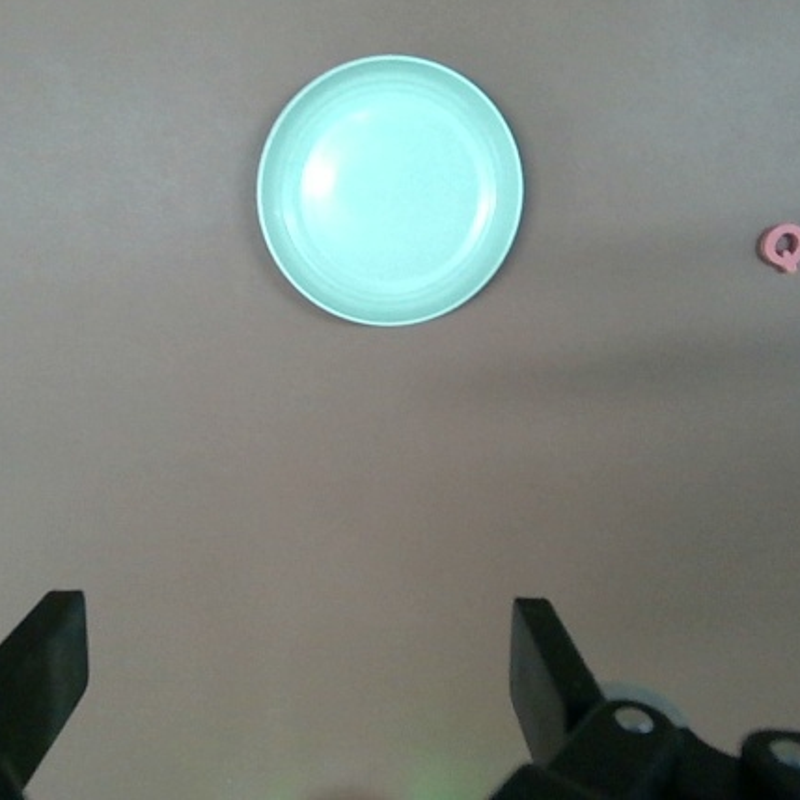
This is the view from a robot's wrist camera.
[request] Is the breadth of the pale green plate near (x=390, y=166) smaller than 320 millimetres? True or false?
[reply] true
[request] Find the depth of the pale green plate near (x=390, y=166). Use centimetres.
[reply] 55.9 centimetres
